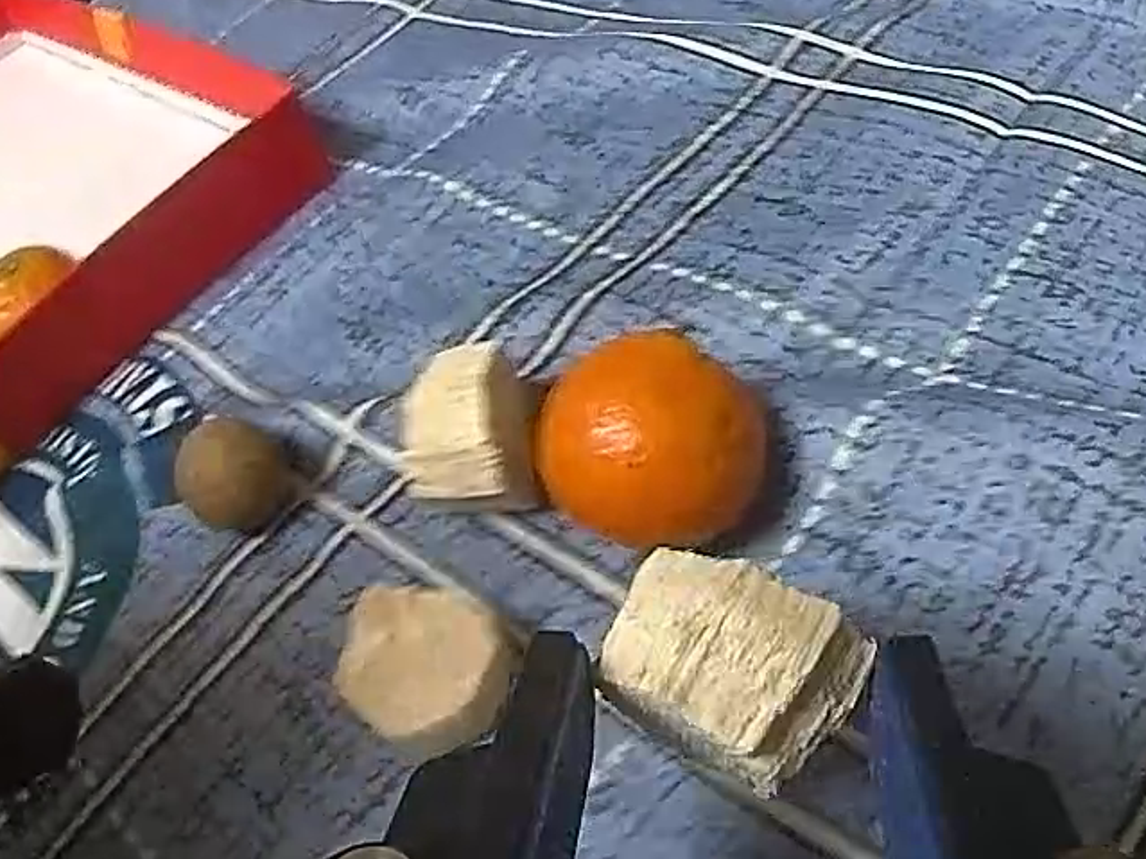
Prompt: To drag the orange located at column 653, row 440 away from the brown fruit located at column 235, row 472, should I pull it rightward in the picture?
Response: Yes

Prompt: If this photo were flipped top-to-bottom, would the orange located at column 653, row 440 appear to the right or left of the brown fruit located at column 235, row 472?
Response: Right

